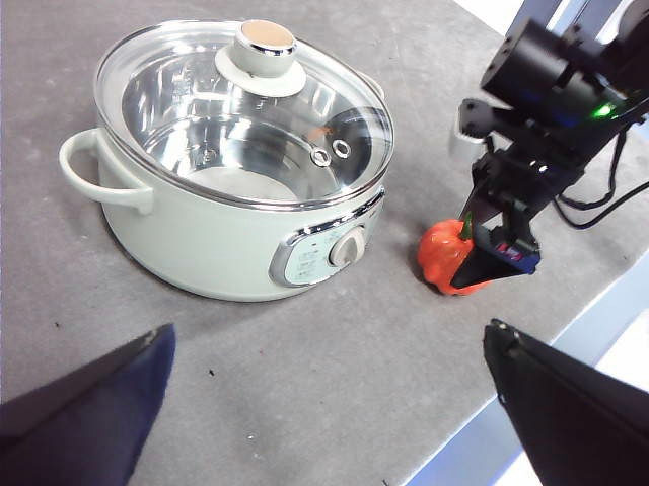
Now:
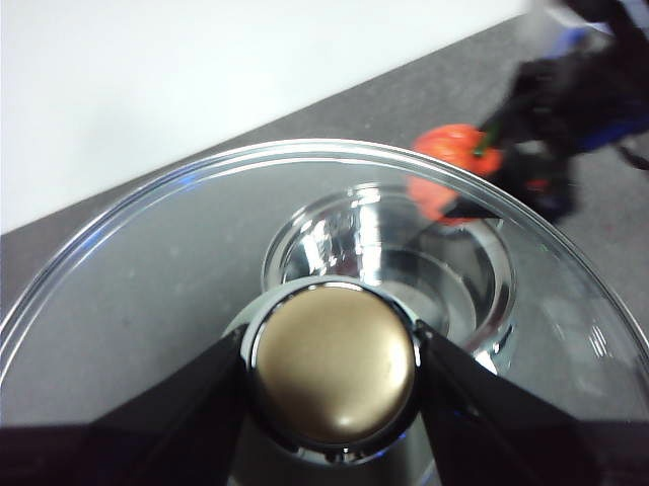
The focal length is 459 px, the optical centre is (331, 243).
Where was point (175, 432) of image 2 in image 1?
on the gripper
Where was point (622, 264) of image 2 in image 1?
[464, 189]
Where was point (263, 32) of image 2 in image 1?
out of view
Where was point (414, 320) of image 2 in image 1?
moved
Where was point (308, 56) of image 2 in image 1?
out of view
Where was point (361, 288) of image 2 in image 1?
moved
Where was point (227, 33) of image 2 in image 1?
out of view
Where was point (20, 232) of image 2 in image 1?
out of view
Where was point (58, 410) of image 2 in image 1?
out of view
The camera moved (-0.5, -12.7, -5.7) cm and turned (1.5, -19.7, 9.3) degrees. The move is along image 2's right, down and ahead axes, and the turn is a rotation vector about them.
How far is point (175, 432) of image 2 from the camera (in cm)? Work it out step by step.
Match in image 1: it moves with the camera, so can't triangulate
Depth by eye ≈ 7.8 cm
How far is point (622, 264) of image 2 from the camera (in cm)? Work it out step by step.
Match in image 1: (464, 189)
Lens distortion: small
Without the rotation = (464, 189) rotated by (-1.5, 19.7, -9.3) degrees = (649, 154)
Shift in y = 154 - 264 = -110 px
Pixels from centre = 154 - 243 = -89 px
Depth = (focal length × move down - pixels from centre × move ahead) / shift = (459 × (-12.7) - (-89) × (-5.7)) / (-110) = (-5829.3 - 507.3) / (-110) = -6336.6 / (-110) = 57.6 cm
